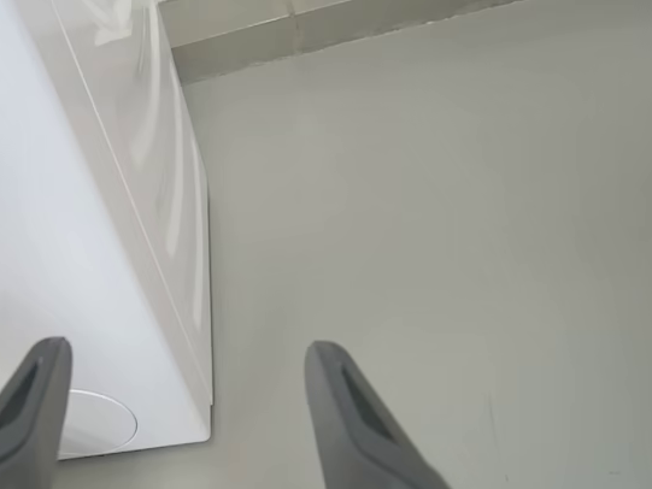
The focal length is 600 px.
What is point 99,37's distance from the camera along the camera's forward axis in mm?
360

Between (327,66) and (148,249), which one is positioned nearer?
(148,249)

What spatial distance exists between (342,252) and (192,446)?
0.273 metres

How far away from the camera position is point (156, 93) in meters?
0.512

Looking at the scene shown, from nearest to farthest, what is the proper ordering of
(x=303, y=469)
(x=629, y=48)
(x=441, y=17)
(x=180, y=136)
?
(x=303, y=469), (x=180, y=136), (x=629, y=48), (x=441, y=17)

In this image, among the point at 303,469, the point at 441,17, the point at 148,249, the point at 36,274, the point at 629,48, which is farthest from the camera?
the point at 441,17

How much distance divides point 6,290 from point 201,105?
666 mm

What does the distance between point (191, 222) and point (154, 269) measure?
0.182 meters

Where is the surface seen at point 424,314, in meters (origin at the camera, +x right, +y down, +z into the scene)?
(0.090, 0.067, 0.602)

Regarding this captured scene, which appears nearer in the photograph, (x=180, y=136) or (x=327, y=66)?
(x=180, y=136)

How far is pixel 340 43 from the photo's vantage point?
1033mm

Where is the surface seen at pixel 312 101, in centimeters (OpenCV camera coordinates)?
(-2.2, -21.5, 92.0)

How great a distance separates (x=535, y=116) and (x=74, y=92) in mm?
645

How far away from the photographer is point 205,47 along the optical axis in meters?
0.992

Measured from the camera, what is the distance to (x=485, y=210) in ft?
2.292

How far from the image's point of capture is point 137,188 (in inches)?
15.43

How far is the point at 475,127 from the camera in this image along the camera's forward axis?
812mm

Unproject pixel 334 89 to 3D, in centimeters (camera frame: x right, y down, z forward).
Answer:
(1.0, -23.3, 93.0)

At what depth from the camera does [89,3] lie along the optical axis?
0.352m

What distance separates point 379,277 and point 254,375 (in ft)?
0.552

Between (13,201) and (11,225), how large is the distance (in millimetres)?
19

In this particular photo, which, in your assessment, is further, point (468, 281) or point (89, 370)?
point (468, 281)

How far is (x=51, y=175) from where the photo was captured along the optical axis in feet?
0.974
